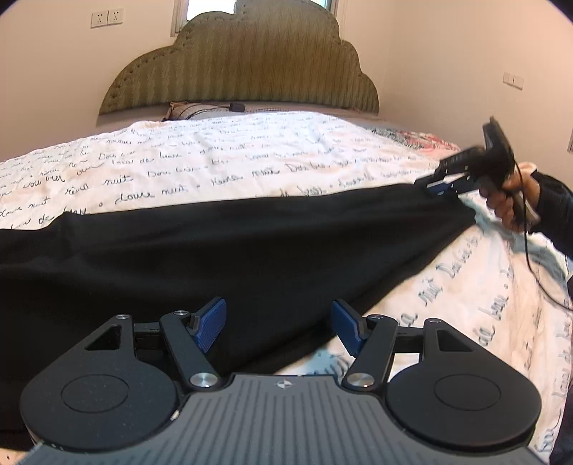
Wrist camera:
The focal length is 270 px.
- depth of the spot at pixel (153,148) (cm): 41.0
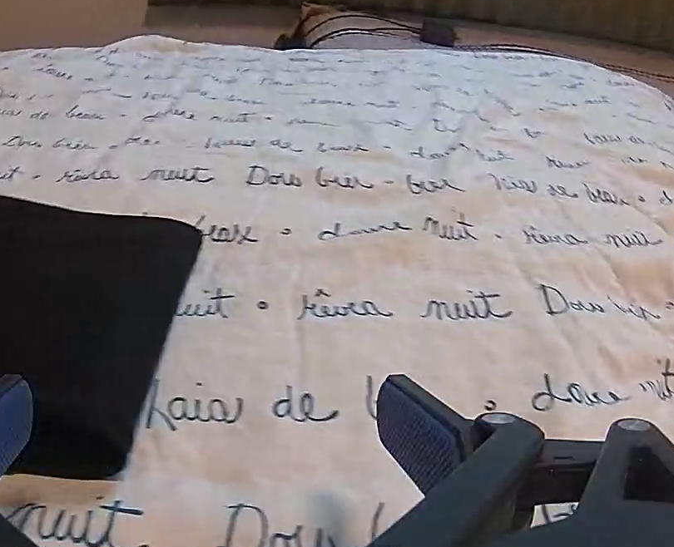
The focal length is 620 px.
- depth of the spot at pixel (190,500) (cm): 17.3
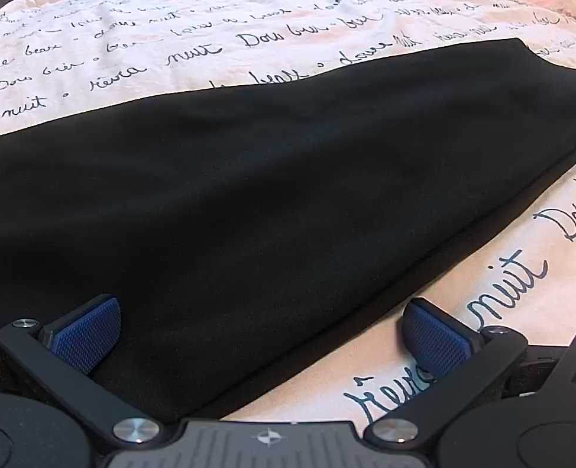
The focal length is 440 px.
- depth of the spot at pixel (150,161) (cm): 19.5
